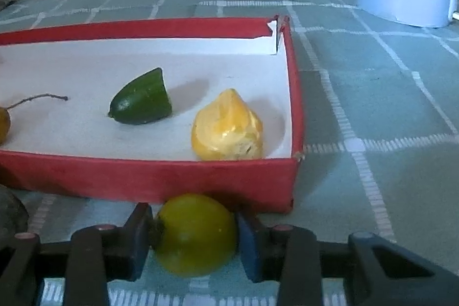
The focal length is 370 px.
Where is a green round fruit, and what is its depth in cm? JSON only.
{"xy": [196, 228], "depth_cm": 12.2}
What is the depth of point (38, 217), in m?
0.182
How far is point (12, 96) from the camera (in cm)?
29.7
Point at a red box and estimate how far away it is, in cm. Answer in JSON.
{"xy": [16, 60], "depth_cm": 36.3}
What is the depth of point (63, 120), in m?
0.258
